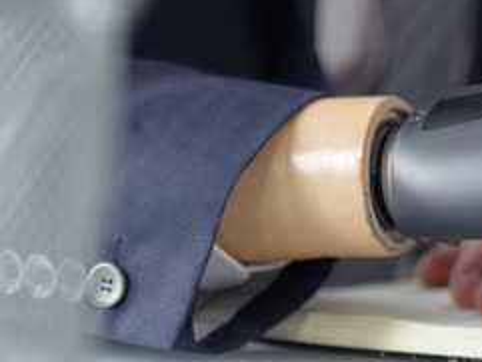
**Estimate depth: the suit jacket sleeve located at (191, 203). Report lengths in cm. Return JSON.**
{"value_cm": 67.1}

**What distance is the beige prosthetic forearm from the camera at? Report lengths in cm. Return JSON.**
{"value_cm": 67.6}

**At what distance from the camera does the spot at pixel (49, 97) appear? Report lengths in cm. Return JSON.**
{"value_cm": 46.8}

